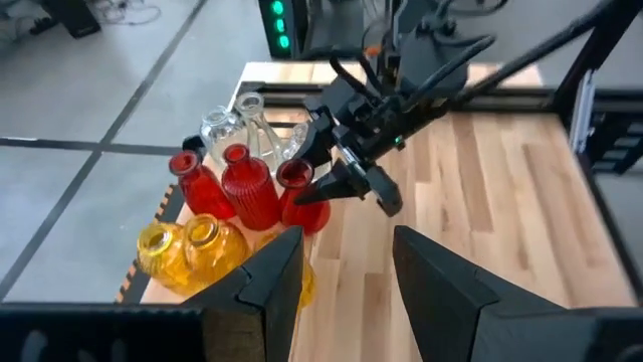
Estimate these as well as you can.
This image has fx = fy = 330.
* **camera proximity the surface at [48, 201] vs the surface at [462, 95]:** The surface at [462, 95]
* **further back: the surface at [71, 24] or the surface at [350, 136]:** The surface at [71, 24]
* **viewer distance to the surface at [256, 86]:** 83.4 centimeters
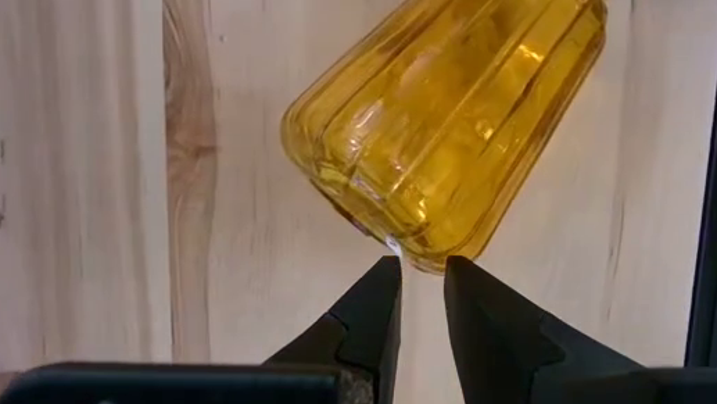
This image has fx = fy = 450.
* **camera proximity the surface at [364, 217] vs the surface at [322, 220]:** The surface at [364, 217]
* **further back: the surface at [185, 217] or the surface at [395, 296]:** The surface at [185, 217]
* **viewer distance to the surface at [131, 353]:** 15.6 centimeters
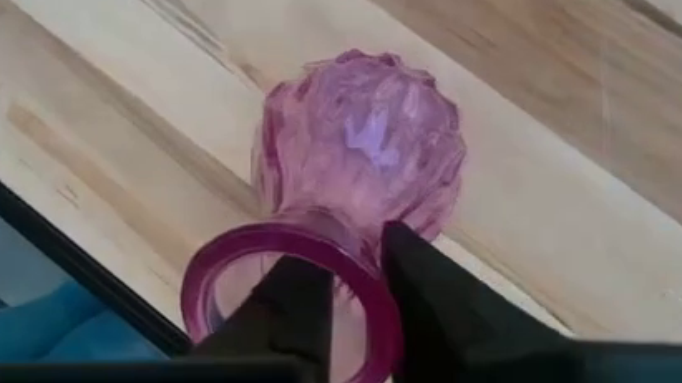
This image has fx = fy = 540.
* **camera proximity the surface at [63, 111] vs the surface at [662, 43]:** The surface at [662, 43]
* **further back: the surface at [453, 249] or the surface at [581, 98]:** The surface at [453, 249]
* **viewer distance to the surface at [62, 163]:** 25.0 centimeters
